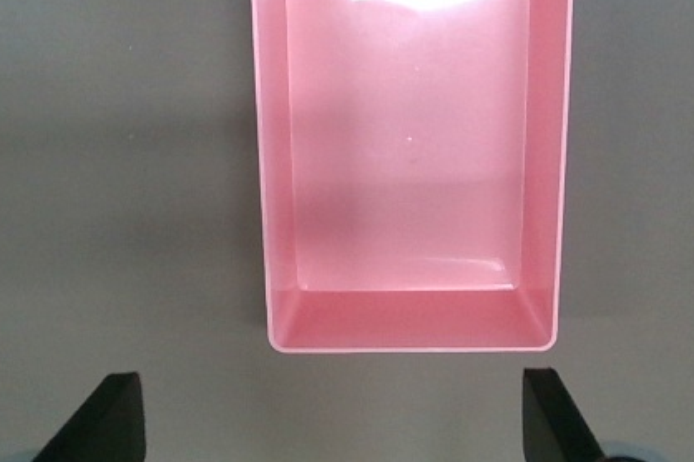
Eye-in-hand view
From the fingertips, the distance to the pink bin at pixel <410, 70> comes to 44.5 cm.
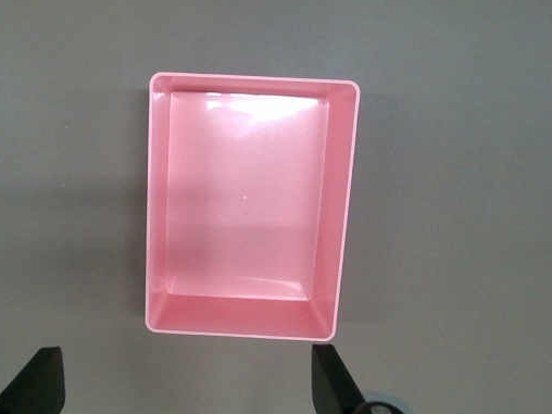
From the fingertips, the distance to the pink bin at pixel <250, 153> comes to 44.7 cm.
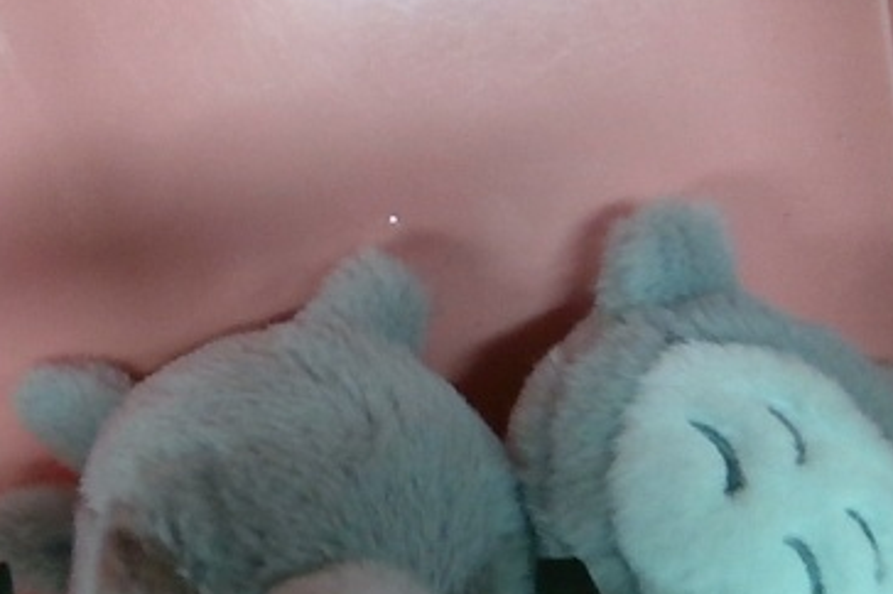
From the fingertips, the distance to the grey plush toy at pixel <742, 474> comes to 7.9 cm.
